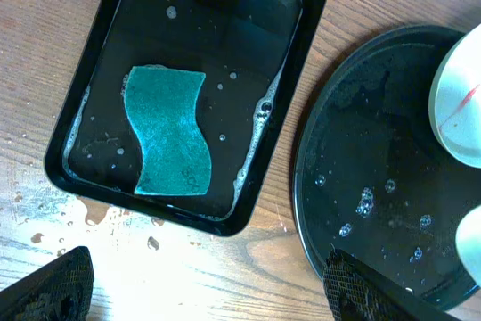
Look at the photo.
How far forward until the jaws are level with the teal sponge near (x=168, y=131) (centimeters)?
about 19 cm
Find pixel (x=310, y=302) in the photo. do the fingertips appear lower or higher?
higher
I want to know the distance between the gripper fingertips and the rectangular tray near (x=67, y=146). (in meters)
about 0.21 m
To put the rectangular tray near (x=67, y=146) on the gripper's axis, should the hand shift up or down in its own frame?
down
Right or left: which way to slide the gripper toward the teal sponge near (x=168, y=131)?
left
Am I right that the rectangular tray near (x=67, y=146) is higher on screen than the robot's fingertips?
yes
